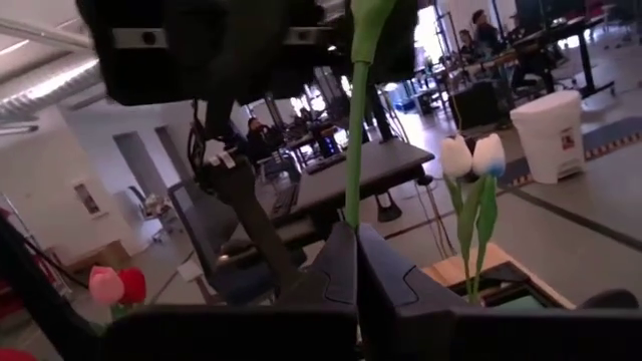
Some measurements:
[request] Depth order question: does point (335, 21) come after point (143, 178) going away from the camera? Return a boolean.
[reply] False
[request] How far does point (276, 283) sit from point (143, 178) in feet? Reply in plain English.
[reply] Close to 17.3ft.
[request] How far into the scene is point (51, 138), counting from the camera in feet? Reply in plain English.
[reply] About 14.5ft from the camera.
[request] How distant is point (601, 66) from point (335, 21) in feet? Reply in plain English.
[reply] About 18.1ft apart.
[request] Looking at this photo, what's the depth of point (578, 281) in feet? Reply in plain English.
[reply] 5.2ft or so.
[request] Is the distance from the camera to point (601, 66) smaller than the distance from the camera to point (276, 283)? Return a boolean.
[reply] False
